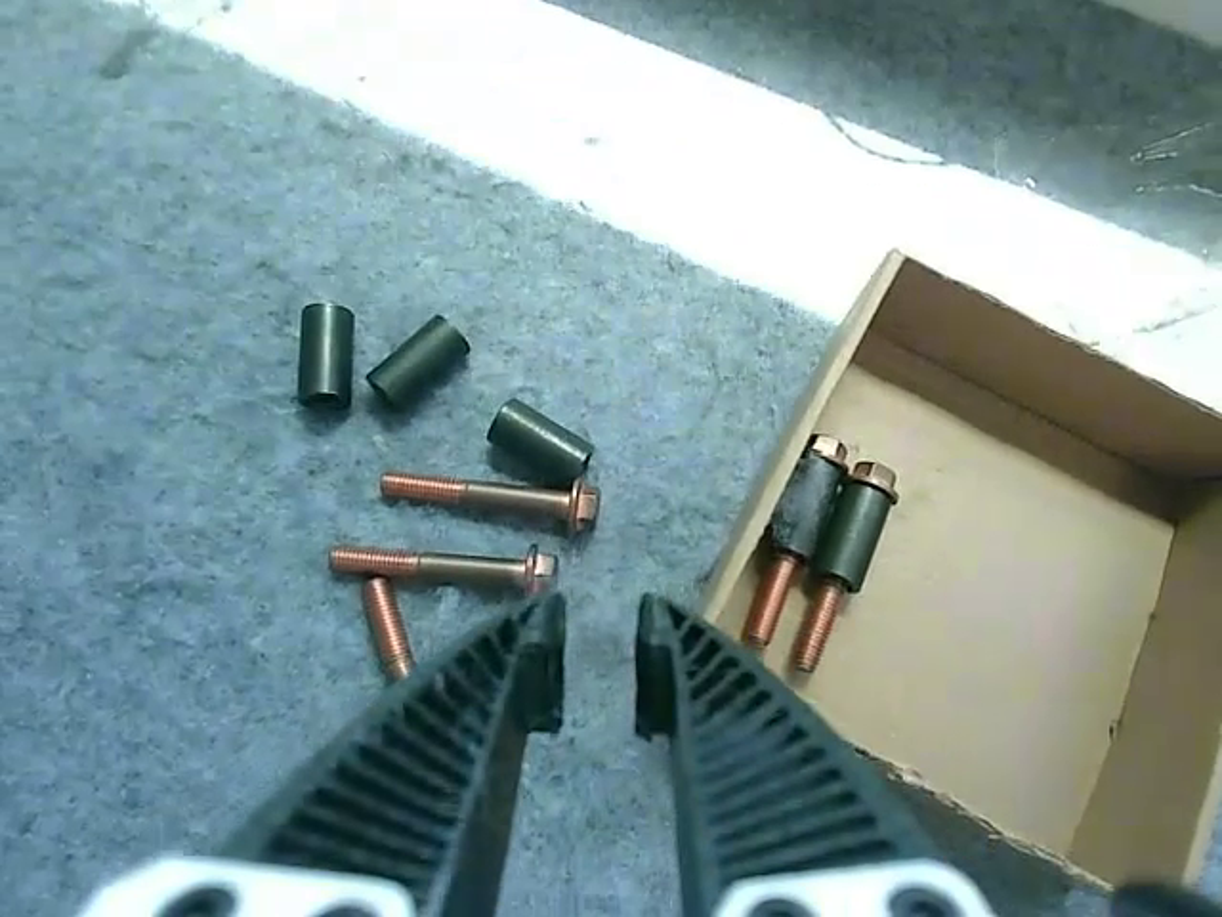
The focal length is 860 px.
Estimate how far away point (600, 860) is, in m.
0.267
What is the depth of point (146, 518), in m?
0.287
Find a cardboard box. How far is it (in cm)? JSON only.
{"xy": [1024, 654], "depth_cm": 29.7}
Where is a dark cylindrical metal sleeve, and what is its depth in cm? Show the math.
Position in the image: (325, 358)
Opposite edges: (323, 406), (328, 303)
Apparent size = sqrt((328 - 323)**2 + (406 - 303)**2) = 103 px
Actual size ~ 3.6 cm
Depth = focal length * actual size / apparent size = 860 * 3.6 / 103 = 30.1 cm
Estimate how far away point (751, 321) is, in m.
0.330
